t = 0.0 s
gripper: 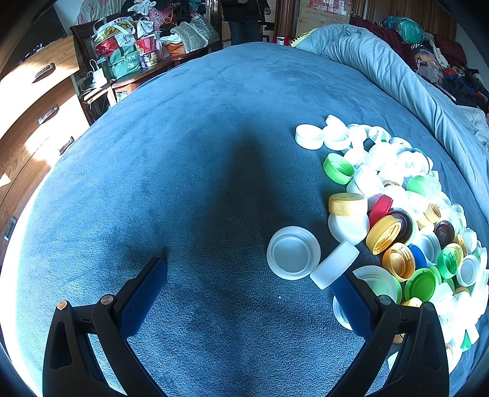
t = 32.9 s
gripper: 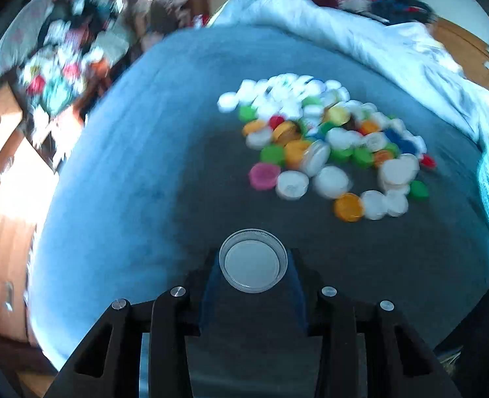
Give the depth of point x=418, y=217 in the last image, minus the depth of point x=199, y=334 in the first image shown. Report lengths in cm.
8.5
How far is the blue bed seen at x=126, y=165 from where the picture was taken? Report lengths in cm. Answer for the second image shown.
23.1
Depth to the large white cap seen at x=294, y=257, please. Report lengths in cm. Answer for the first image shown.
11.1
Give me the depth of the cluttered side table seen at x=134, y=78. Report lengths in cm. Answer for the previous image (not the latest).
66.3
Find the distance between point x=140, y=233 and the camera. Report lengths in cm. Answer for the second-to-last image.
11.5
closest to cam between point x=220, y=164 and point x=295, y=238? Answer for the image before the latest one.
point x=295, y=238
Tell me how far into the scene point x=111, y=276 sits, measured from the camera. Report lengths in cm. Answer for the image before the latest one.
9.4
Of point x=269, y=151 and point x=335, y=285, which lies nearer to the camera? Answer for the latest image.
point x=335, y=285
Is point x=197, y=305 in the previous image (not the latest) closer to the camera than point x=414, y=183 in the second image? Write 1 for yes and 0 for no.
1
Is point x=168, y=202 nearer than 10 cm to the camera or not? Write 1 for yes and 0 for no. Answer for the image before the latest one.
0
